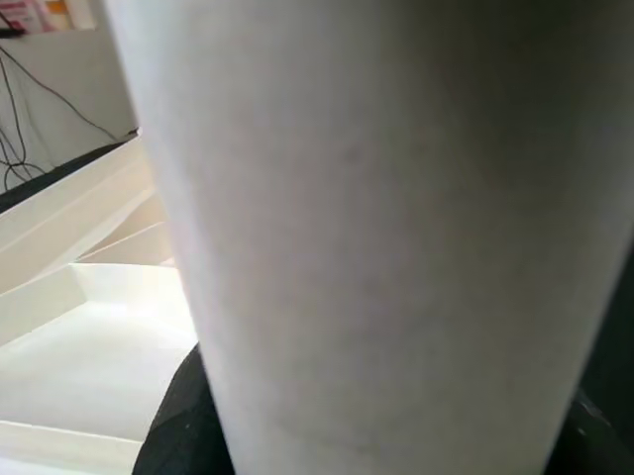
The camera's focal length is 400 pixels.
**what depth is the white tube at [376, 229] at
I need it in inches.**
Roughly 1.8 in.

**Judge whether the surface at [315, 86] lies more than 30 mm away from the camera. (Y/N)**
Y.

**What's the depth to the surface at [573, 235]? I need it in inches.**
It's 1.9 in away.

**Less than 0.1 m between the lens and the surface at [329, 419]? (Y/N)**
Y.

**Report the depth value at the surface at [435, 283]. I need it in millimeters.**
The depth is 47 mm.

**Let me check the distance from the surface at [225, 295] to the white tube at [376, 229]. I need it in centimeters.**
That's roughly 2.5 cm.

